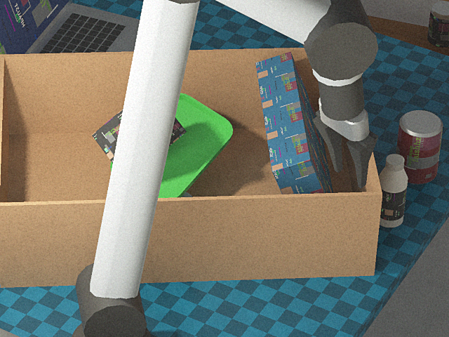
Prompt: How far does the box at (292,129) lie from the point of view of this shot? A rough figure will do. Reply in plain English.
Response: The camera is separated from the box at (292,129) by 2.9 m.

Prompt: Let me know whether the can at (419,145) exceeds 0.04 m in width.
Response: yes

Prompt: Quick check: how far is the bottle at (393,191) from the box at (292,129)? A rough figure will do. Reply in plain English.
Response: As the crow flies, the bottle at (393,191) to the box at (292,129) is 0.2 m.

